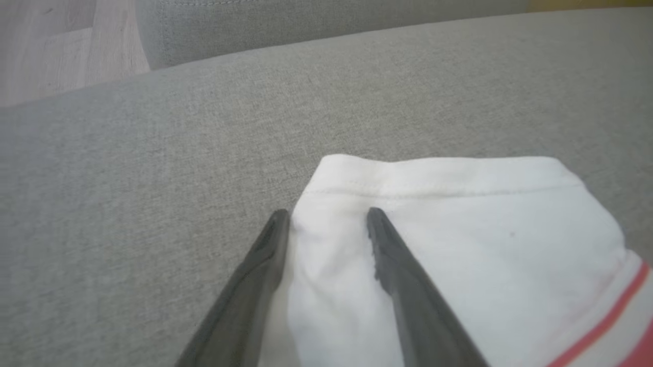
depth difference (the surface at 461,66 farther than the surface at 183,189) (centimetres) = 4.9
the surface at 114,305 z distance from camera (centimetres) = 8.4
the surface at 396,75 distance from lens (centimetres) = 14.3
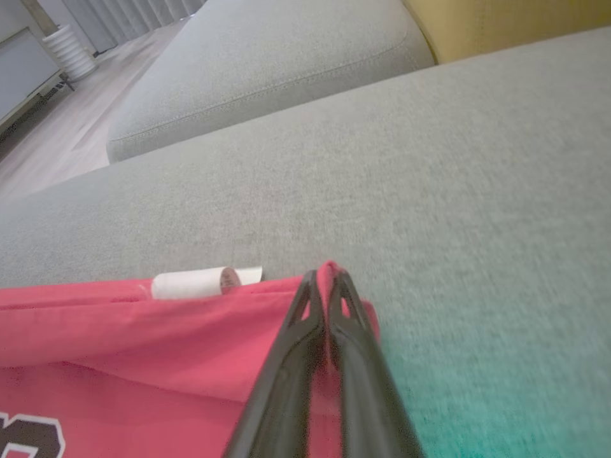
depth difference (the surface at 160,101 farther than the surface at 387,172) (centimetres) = 34.2
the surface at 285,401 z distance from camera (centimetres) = 6.0
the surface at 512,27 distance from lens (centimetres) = 34.3
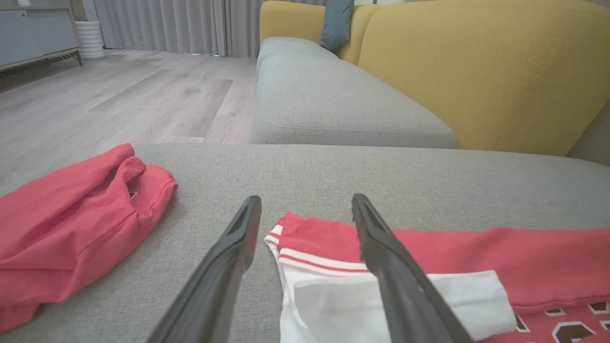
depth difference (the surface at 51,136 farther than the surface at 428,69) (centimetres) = 22.3
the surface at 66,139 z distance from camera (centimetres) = 103.5
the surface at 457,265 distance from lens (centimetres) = 18.9
